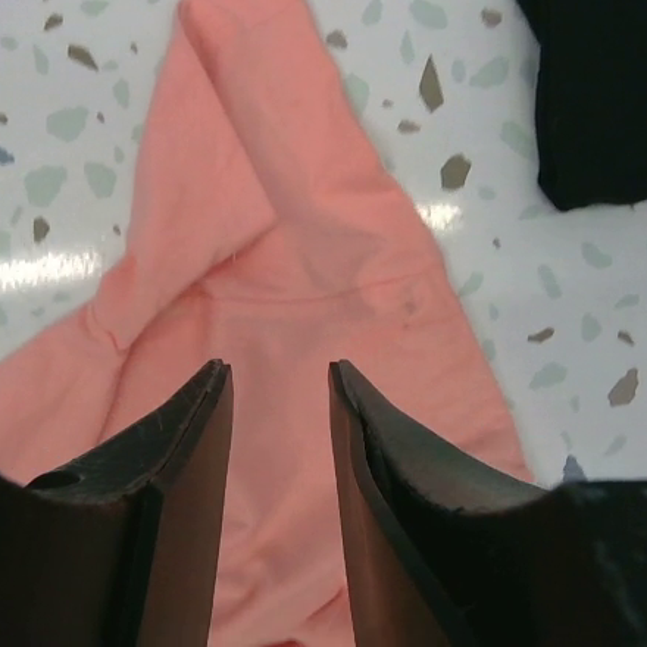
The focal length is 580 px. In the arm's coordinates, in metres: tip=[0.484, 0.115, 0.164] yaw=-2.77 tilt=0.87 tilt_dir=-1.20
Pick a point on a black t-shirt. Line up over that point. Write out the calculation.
Black t-shirt: at (625, 59)
Spot straight below the gripper: (281, 337)
Error right in the picture ≈ 0.164 m
Error up in the picture ≈ 0.134 m
Picture right, in the arm's axes = (cos(yaw), sin(yaw)) = (cos(-2.77), sin(-2.77)) = (-0.932, -0.363)
Picture up, in the arm's axes = (-sin(yaw), cos(yaw)) = (0.363, -0.932)
Move = error right × picture right + error up × picture up = 0.164 × (-0.932, -0.363) + 0.134 × (0.363, -0.932) = (-0.104, -0.184) m
Target = tip + move = (0.484, 0.115) + (-0.104, -0.184) = (0.380, -0.069) m
Length of the move = √((-0.104)² + (-0.184)²) = 0.211 m
Lined up before moving (within 0.02 m)? 0.211 ≥ 0.02, so no
